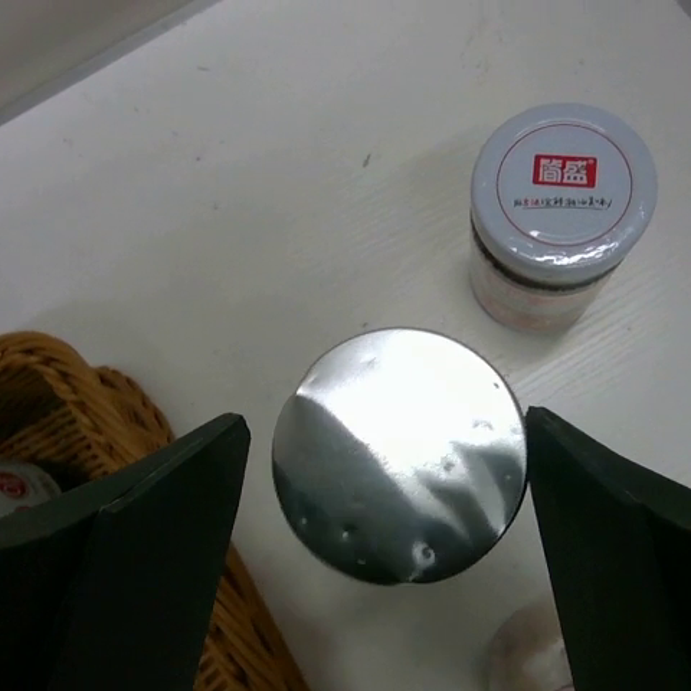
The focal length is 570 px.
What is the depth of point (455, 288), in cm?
28.4
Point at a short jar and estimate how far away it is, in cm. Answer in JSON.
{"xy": [565, 176], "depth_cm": 18.8}
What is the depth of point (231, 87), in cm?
32.3
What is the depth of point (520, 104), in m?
0.300
